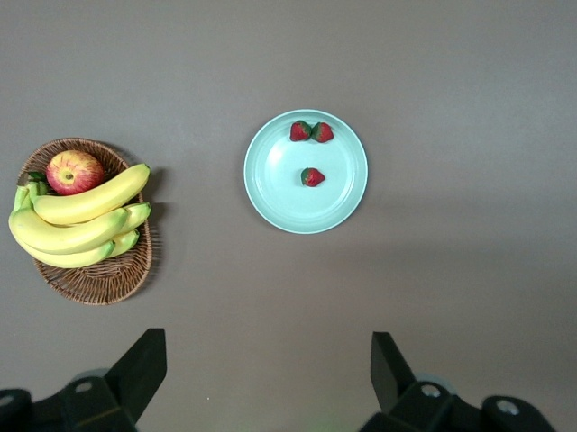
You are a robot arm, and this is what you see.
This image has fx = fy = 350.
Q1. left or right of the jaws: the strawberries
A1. Right.

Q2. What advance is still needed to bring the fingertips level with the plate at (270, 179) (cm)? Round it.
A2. 43 centimetres.

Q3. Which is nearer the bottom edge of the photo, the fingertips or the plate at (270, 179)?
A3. The fingertips.

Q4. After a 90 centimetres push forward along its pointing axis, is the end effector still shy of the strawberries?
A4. Nope.

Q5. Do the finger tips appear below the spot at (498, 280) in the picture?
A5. Yep.

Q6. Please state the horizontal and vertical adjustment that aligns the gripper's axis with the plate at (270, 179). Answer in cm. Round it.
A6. Left 2 centimetres / up 9 centimetres.

